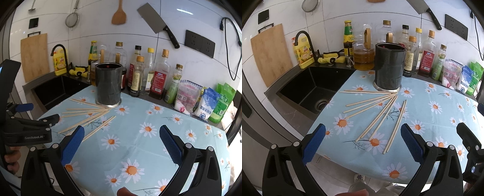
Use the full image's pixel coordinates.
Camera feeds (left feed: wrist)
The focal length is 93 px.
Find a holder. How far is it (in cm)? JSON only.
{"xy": [108, 86], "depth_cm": 33.2}
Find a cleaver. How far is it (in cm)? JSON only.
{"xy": [157, 27], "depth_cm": 32.8}
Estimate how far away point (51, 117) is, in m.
0.130
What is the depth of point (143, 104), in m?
0.421
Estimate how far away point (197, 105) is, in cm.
35.4
